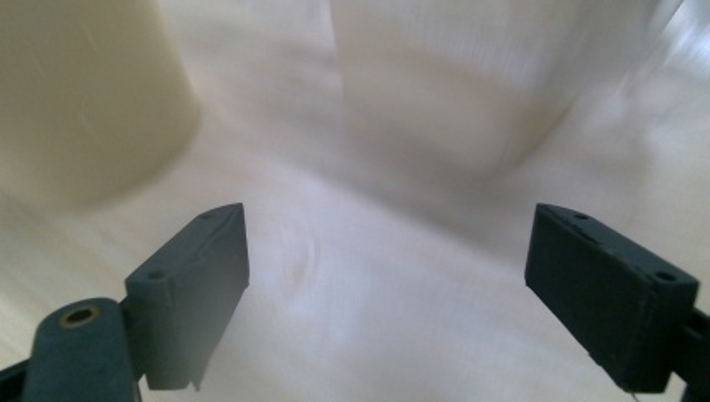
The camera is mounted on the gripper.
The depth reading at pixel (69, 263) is 20.0 centimetres.
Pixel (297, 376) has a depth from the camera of 16.2 centimetres.
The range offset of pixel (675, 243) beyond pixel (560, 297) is 10.1 centimetres.
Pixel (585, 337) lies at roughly 7.9 centimetres from the camera.
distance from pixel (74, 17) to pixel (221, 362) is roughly 17.2 centimetres
